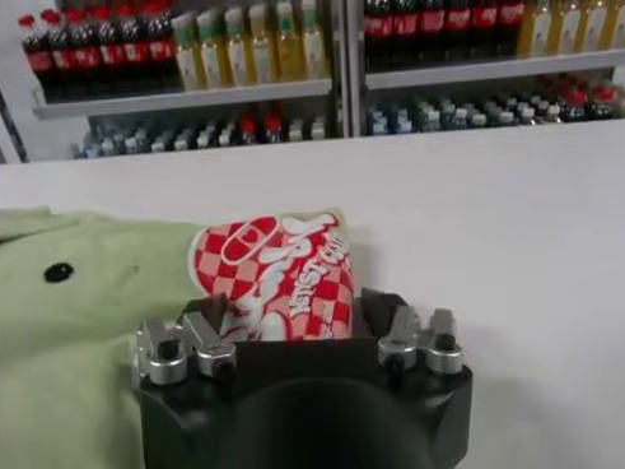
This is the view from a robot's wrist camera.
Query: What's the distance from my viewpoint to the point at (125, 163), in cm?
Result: Around 45.8 centimetres.
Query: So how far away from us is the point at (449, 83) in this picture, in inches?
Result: 56.5 inches or so.
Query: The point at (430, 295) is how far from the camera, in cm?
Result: Depth: 23.1 centimetres.
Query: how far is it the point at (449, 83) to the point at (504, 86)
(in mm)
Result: roughly 179 millimetres
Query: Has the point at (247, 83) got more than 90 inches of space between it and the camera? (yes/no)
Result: no
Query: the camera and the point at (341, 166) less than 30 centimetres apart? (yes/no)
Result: no
